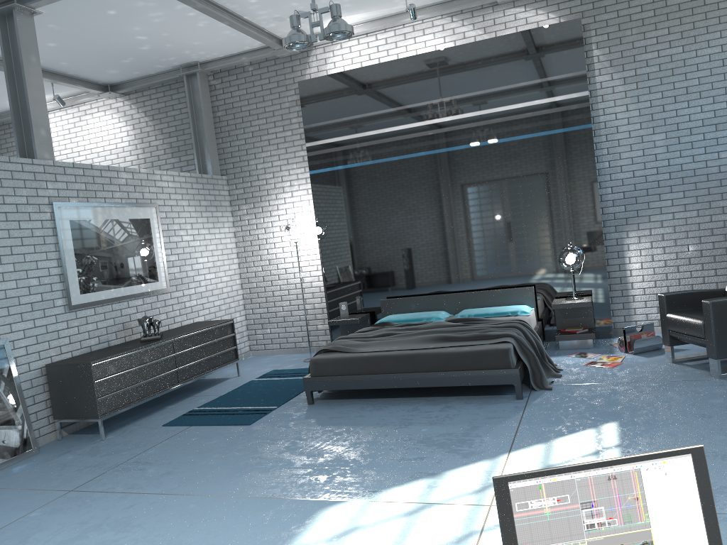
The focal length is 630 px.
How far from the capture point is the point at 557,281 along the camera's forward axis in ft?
23.3

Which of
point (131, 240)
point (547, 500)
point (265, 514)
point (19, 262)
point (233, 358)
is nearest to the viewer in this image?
point (547, 500)

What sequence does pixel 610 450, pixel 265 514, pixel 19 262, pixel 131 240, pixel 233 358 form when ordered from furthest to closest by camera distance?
pixel 233 358 → pixel 131 240 → pixel 19 262 → pixel 610 450 → pixel 265 514

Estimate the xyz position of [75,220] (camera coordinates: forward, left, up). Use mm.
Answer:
(6008, 2747, 498)

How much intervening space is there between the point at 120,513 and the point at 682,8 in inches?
273

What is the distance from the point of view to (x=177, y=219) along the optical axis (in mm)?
7507

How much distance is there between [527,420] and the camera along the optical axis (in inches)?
177

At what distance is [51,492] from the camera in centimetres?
423

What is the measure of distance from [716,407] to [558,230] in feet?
10.2

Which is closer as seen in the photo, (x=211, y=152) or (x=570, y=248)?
(x=570, y=248)

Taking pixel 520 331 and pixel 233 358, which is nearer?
pixel 520 331

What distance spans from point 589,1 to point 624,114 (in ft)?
4.25

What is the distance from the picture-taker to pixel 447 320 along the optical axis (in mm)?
6374

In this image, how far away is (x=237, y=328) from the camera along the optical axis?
849 cm

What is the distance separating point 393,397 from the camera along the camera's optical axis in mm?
5612

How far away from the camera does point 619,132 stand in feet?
22.5

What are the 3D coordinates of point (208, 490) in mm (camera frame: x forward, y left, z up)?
(3920, 966, -1355)

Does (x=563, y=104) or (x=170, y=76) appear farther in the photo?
(x=170, y=76)

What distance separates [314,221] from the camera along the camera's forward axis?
8.22 meters

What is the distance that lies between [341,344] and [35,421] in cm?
272

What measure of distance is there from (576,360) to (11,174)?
5435 millimetres

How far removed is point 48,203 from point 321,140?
11.0 ft

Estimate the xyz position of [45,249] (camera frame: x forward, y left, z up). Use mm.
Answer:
(5671, 2861, 208)
